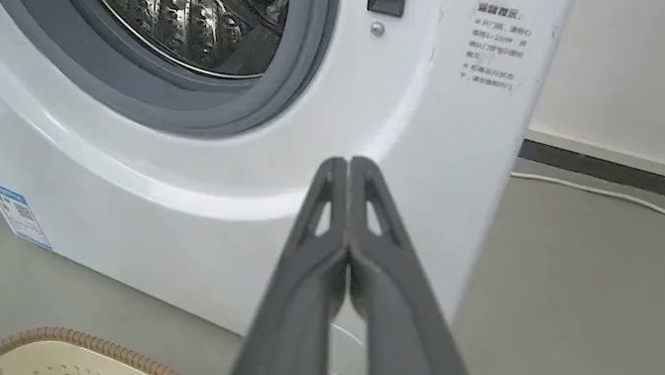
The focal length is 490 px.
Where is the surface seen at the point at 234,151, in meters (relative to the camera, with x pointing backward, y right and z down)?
(-0.409, -0.080, -0.029)

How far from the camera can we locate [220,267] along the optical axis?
479mm

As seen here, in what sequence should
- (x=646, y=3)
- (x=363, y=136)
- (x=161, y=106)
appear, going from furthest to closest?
(x=646, y=3) > (x=161, y=106) > (x=363, y=136)

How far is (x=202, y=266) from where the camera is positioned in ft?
1.621

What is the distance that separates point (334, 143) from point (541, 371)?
1.397ft

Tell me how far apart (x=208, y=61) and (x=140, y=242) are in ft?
0.661

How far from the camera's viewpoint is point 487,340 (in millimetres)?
616

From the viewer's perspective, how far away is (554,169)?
2.464 feet

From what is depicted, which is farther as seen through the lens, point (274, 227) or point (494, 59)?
point (274, 227)

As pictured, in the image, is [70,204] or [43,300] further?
[43,300]

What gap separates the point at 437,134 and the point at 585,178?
521mm

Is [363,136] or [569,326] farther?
[569,326]

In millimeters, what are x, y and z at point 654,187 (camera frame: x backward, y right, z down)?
(-710, 472, 0)

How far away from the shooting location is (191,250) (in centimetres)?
48.3

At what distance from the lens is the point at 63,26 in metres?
0.477

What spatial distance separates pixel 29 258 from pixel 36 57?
0.391 m

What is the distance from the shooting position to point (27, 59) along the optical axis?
1.511ft

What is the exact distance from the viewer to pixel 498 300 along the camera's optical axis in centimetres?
64.5

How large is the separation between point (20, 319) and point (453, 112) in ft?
2.102

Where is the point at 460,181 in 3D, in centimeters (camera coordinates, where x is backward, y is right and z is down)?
(-33.3, 8.7, -0.4)

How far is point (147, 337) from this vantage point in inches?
25.20

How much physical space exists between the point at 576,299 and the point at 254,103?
0.514 meters

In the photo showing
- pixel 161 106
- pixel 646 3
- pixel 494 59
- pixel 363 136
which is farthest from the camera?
pixel 646 3
